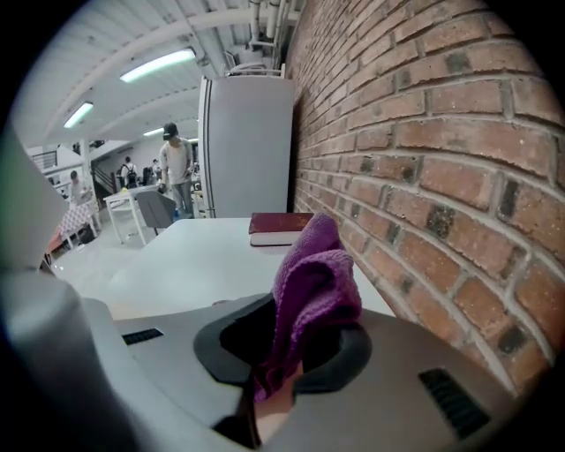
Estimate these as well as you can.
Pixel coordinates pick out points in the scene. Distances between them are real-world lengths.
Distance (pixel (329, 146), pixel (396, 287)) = 18.8 in
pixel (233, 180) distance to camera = 31.8 in
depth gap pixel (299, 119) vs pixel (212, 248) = 17.3 in
